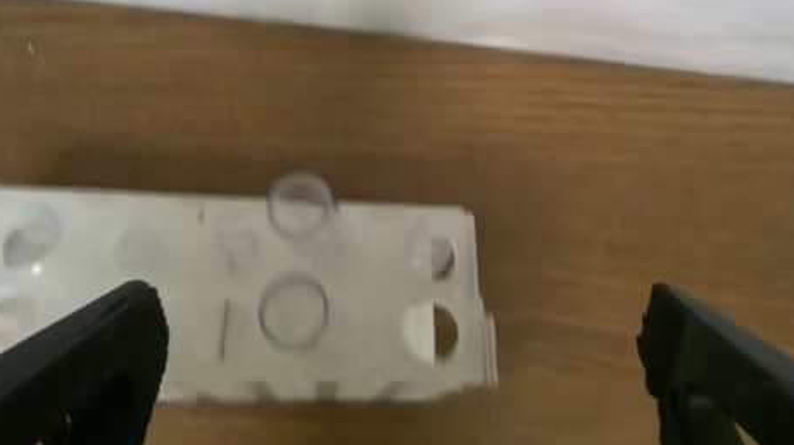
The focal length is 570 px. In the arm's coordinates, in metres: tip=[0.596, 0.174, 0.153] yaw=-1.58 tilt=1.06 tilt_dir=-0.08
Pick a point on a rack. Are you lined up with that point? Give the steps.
Rack: at (111, 259)
Where the gripper would land if it went straight down: (368, 383)
Error right in the image ≈ -0.076 m
Error up in the image ≈ 0.029 m
Image right, in the arm's axes = (cos(yaw), sin(yaw)) = (cos(-1.58), sin(-1.58)) = (-0.009, -1.000)
Image up, in the arm's axes = (-sin(yaw), cos(yaw)) = (1.000, -0.009)
Move = error right · image right + error up · image up = -0.076 · (-0.009, -1.000) + 0.029 · (1.000, -0.009) = (0.030, 0.076) m
Target = tip + move = (0.596, 0.174) + (0.030, 0.076) = (0.626, 0.250) m
Distance to move = √(0.030² + 0.076²) = 0.082 m
Lined up (within 0.02 m)? 0.082 ≥ 0.02, so no
